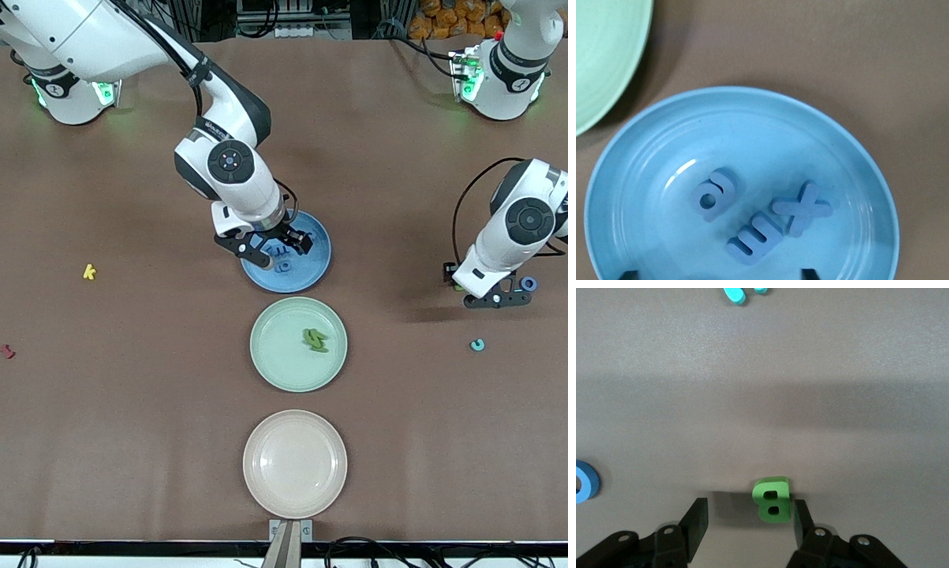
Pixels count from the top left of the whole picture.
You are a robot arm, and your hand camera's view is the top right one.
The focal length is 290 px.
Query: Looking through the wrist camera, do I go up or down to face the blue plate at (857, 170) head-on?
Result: up
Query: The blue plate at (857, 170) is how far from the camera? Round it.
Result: 16 centimetres
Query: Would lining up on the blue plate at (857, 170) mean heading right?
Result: yes
